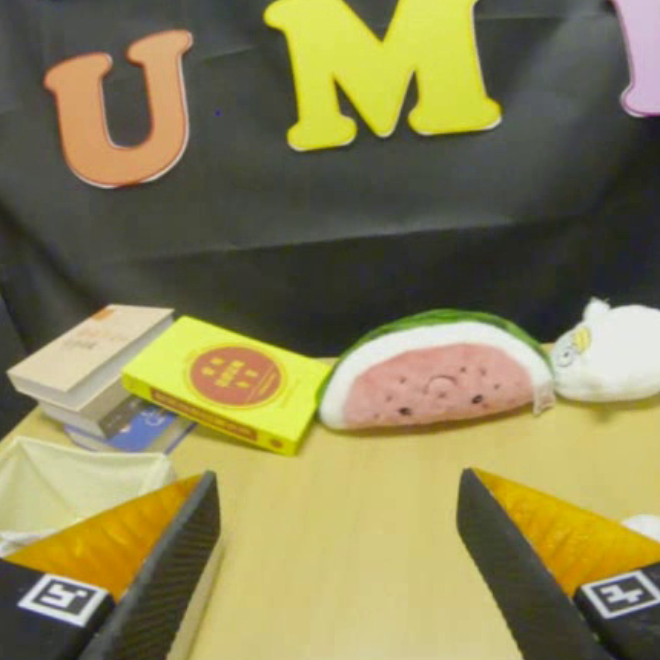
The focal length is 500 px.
If the small white plush at (623,353) were nudged away from the picture's centre line, which way would it travel, left or right?
Answer: right
If the yellow carton at (207,372) were pushed to the right in the image, would it end up nearer the photo's centre?
Answer: yes
To line the small white plush at (623,353) up horizontally with the watermelon plush at (447,364) in the image, which way should it not slide, right or left?
Answer: right
